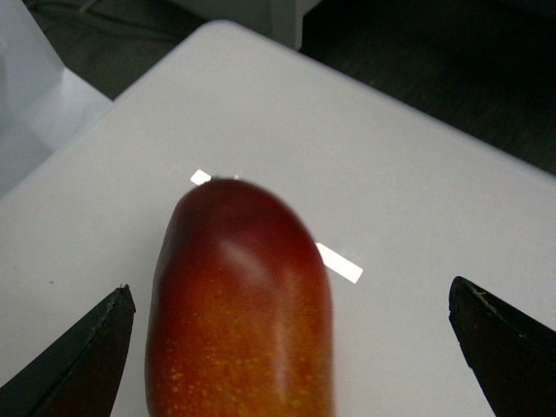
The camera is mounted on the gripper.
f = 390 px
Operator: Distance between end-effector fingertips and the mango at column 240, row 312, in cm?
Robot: 1.8
